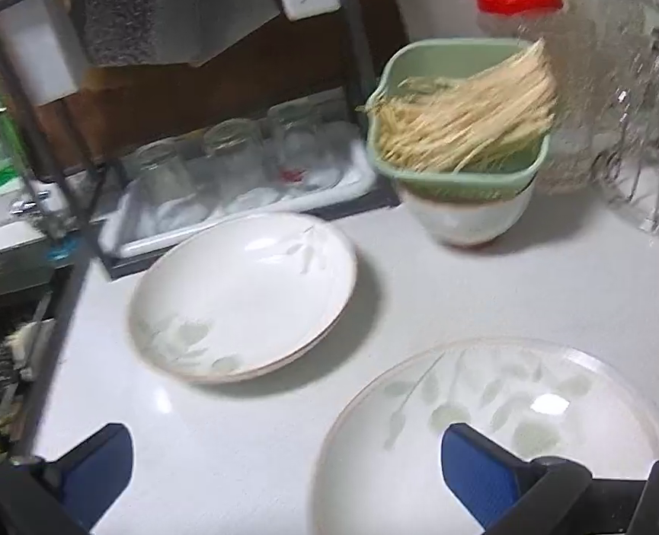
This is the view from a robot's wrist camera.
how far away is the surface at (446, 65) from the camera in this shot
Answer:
Depth: 44.4 cm.
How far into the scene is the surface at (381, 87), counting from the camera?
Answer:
About 44.2 cm.
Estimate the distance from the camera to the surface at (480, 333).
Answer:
39.2 cm, roughly.
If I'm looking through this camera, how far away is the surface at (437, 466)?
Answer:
It's about 31.2 cm away.
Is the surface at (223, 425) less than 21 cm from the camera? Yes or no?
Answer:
No
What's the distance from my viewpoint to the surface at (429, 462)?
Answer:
Approximately 31.4 cm.
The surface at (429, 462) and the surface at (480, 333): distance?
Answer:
I'd say 11.4 cm.
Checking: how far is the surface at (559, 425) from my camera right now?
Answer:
I'd say 30.7 cm.
